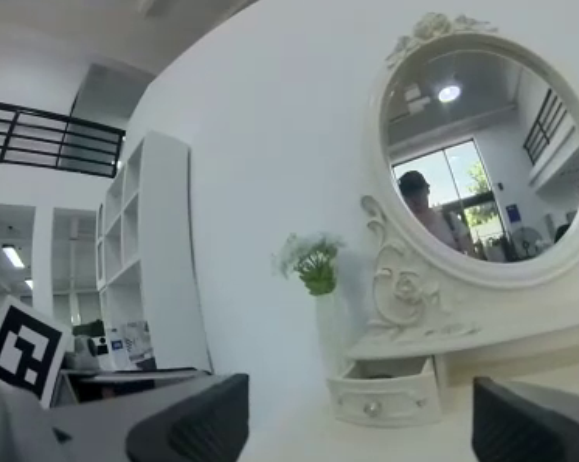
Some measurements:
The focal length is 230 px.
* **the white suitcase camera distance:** not in view
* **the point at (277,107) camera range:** 0.846 metres
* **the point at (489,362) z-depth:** 0.301 metres
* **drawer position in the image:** (388,394)
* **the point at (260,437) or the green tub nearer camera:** not in frame
